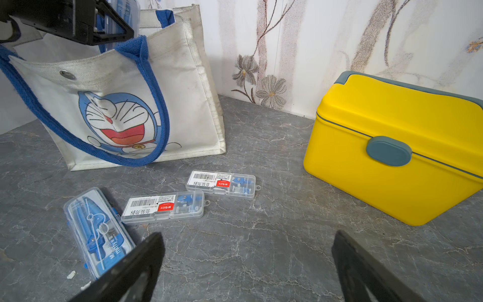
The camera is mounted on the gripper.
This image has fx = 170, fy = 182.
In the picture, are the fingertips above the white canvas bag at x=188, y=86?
No.
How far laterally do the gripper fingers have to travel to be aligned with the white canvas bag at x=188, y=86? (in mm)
95 mm left, more or less.
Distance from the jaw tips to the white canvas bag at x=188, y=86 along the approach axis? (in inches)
Approximately 8.9 in.
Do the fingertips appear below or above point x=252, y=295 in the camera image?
In the camera image, the fingertips are above point x=252, y=295.
